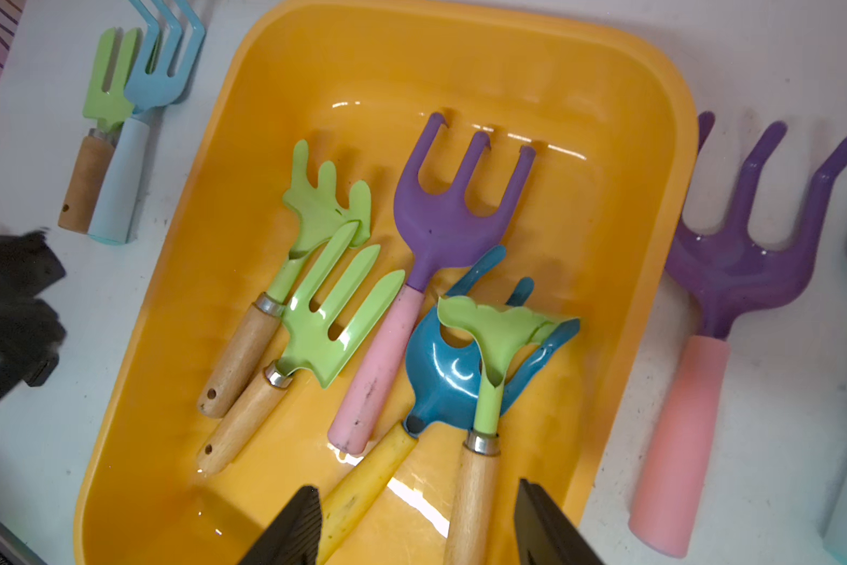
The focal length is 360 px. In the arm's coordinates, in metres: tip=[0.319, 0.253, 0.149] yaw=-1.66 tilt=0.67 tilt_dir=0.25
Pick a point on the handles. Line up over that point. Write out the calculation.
Handles: at (468, 514)
Where the gripper would land: (480, 428)
Offset right in the picture ≈ -0.008 m
Offset up in the picture ≈ -0.045 m
Picture right, in the arm's axes = (cos(yaw), sin(yaw)) = (cos(-1.66), sin(-1.66)) = (-0.089, -0.996)
Picture up, in the arm's axes = (-sin(yaw), cos(yaw)) = (0.996, -0.089)
Move = offset right × picture right + offset up × picture up = -0.008 × (-0.089, -0.996) + (-0.045) × (0.996, -0.089) = (-0.044, 0.012) m
Target = tip + move = (0.319, 0.253) + (-0.044, 0.012) = (0.275, 0.265) m
Distance to move = √((-0.044)² + 0.012²) = 0.046 m
Lined up already (within 0.02 m)? 0.046 ≥ 0.02, so no
